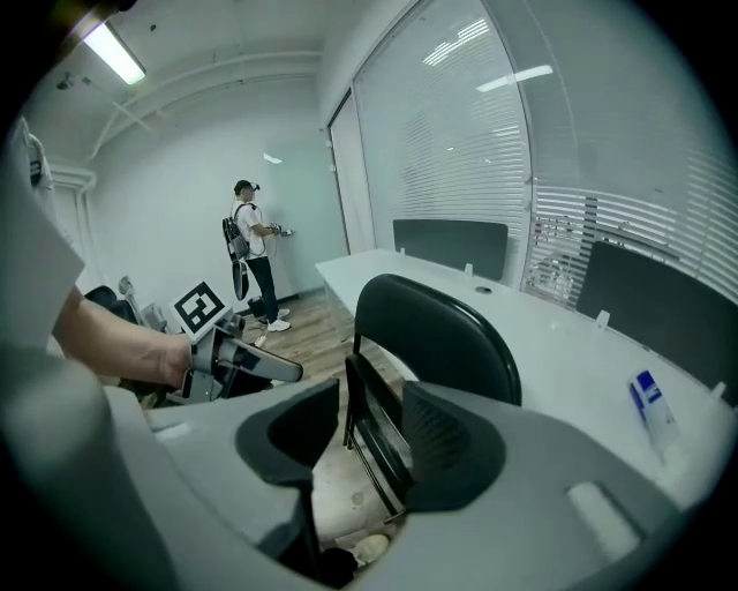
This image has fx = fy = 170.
> Estimate depth: the surface at column 476, row 195.
roughly 0.603 metres
> Would the surface at column 315, row 308 be farther from the viewpoint than the person located at column 248, row 248?
yes
> Need the closer of the surface at column 434, row 301 and the surface at column 492, row 199 to the camera.
the surface at column 434, row 301
> what is distance of the surface at column 501, row 181 to the camera
roughly 0.489 metres
> What's the range from the camera to the surface at column 468, row 259?
roughly 0.719 metres
> How far is the person located at column 248, row 248 from the surface at column 492, row 199?
roughly 1.987 metres
